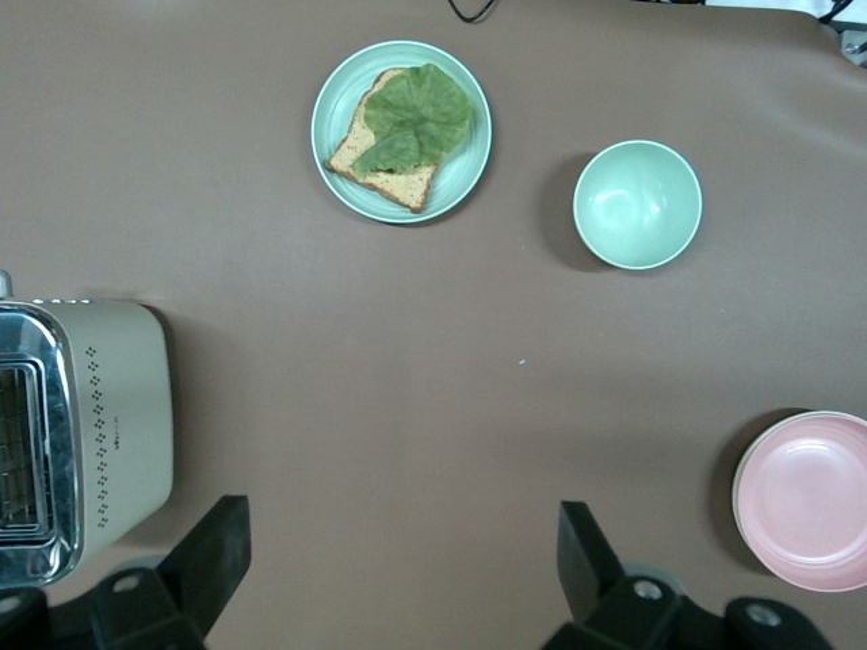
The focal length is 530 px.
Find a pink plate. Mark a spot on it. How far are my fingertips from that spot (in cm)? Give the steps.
Where the fingertips would meet: at (404, 529), depth: about 16.4 cm
Pink plate: at (743, 499), depth: about 58.8 cm
Ahead = object depth - fingertip depth = 58.8 - 16.4 = 42.4 cm
Right of the fingertips: about 35.5 cm
Down from the fingertips: about 12.8 cm
Straight-line distance = sqrt(ahead^2 + right^2 + down^2) = sqrt(42.4^2 + 35.5^2 + 12.8^2) = 56.8 cm
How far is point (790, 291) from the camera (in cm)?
60.0
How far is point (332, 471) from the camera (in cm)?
62.0
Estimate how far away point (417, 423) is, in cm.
61.5
